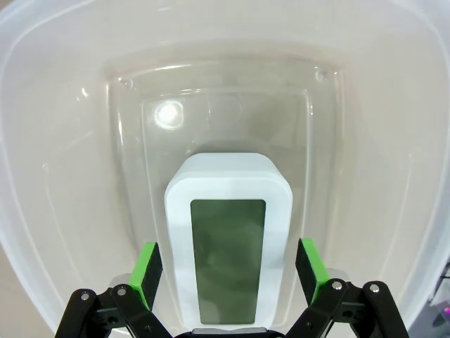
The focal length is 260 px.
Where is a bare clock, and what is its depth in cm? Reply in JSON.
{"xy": [229, 247], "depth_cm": 14.4}
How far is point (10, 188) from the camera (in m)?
0.190
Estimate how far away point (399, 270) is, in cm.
20.3
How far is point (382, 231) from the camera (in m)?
0.183
